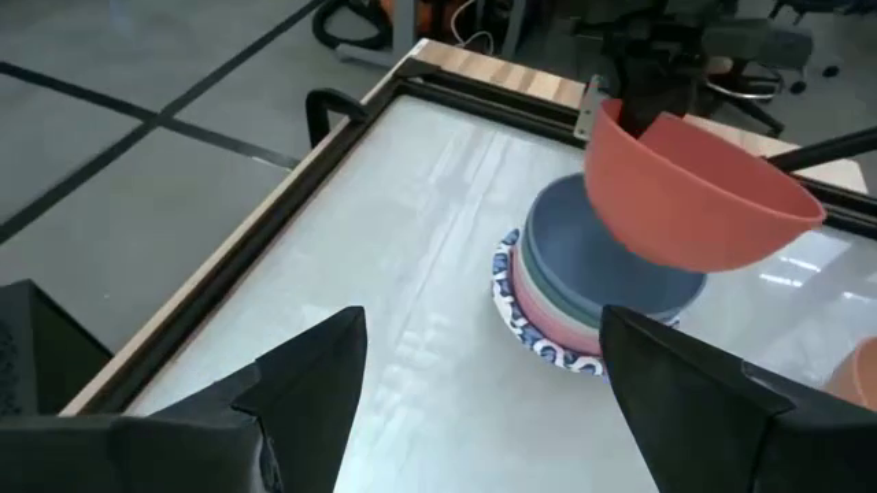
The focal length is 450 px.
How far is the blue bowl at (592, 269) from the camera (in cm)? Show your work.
Physical size: about 14.6 cm
Edges: (533, 204), (672, 317)
Size in pixels = sqrt((672 - 533)^2 + (317 - 204)^2) = 179 px
Depth = focal length * physical size / size in pixels = 450 * 14.6 / 179 = 36.7 cm
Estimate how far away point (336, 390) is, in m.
0.085
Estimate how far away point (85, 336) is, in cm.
87.9
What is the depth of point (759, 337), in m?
0.502
